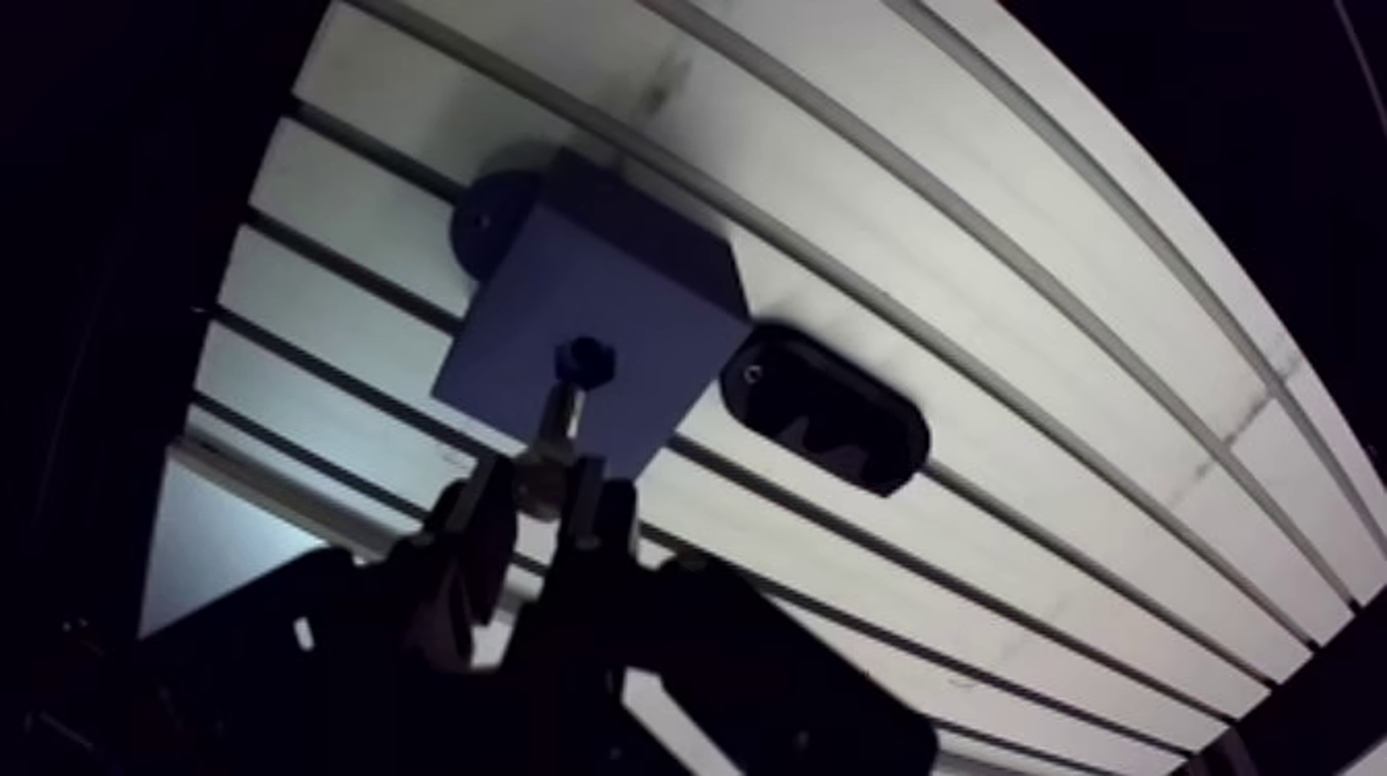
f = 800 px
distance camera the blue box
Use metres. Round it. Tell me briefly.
The camera depth at the blue box is 0.22 metres.
